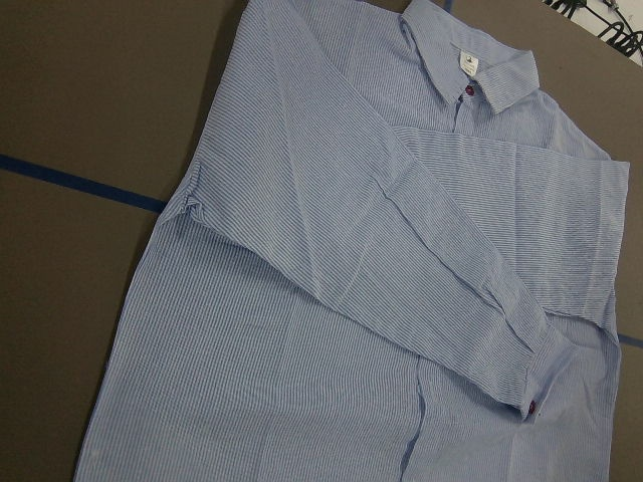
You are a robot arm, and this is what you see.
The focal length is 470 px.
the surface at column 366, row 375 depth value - 0.42 m.
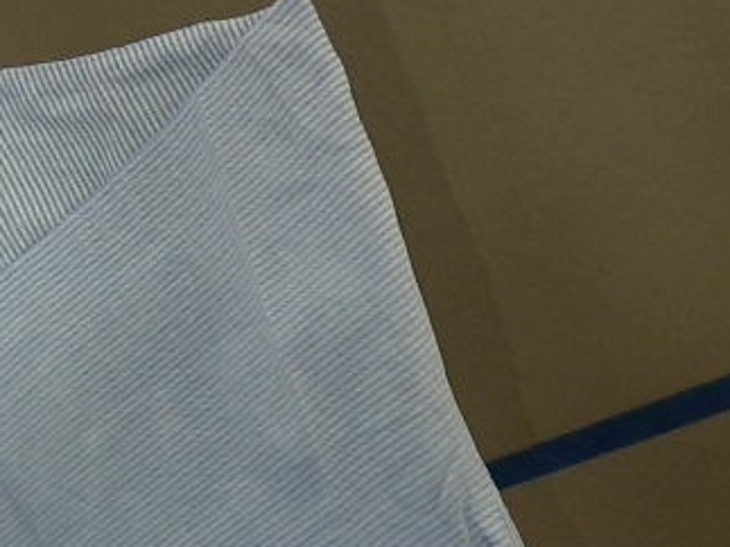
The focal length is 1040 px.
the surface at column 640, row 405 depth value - 0.32 m.
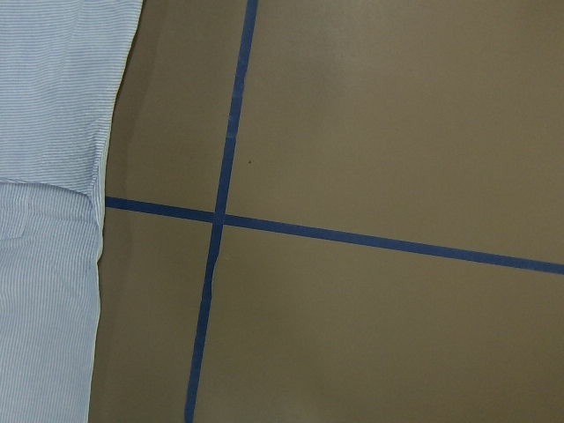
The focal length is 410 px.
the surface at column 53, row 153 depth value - 0.37 m.
